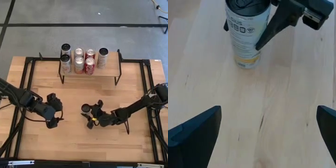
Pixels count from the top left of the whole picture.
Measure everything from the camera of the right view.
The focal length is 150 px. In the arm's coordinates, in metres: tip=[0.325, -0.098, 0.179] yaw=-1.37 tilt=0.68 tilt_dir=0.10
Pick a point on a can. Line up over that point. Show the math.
Can: pixel (245, 32)
Going straight down, the gripper lands at: (250, 127)
Gap right in the image ~ -0.016 m
Gap up in the image ~ 0.117 m
Image right, in the arm's axes = (cos(yaw), sin(yaw)) = (cos(-1.37), sin(-1.37)) = (0.199, -0.980)
Image up, in the arm's axes = (-sin(yaw), cos(yaw)) = (0.980, 0.199)
Move = gap right * image right + gap up * image up = -0.016 * (0.199, -0.980) + 0.117 * (0.980, 0.199) = (0.111, 0.039) m
Target = tip + move = (0.325, -0.098) + (0.111, 0.039) = (0.436, -0.059) m
Length of the move = sqrt(0.111**2 + 0.039**2) = 0.118 m
Lined up before the move (within 0.02 m)? 0.118 >= 0.02, so no
